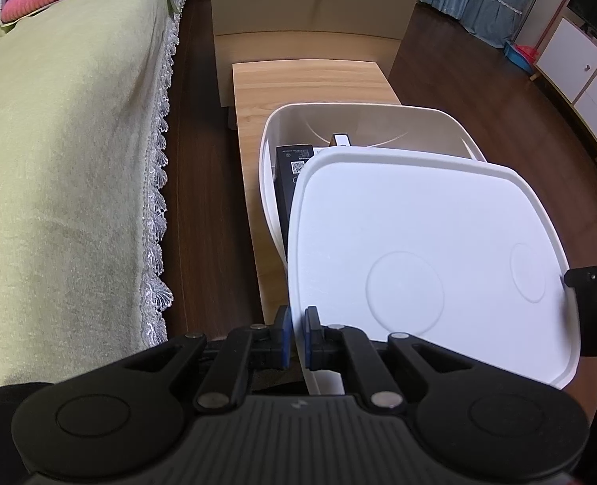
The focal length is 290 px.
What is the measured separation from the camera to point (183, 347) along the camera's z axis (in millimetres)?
81

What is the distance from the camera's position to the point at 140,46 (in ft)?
1.123

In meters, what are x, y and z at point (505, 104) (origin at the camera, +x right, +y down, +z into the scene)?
(0.937, -0.628, 1.000)

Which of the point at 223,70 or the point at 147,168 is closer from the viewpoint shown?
the point at 147,168

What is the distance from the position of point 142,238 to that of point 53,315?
0.210 m

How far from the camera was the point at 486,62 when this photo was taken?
46.55 inches

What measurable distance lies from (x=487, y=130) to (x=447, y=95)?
20.3cm

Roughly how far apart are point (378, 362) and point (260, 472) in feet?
0.152

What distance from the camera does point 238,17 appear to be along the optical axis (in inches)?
16.23

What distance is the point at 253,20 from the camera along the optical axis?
1.387 feet

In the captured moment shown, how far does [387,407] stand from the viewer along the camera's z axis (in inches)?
2.14

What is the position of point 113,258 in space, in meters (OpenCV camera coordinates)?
(-0.184, 0.016, 0.255)

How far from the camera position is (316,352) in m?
0.099

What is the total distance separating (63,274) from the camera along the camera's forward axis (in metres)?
0.167

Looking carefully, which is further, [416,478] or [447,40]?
[447,40]

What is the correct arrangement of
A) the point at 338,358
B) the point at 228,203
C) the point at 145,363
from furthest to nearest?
1. the point at 228,203
2. the point at 338,358
3. the point at 145,363

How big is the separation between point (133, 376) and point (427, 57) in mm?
1468
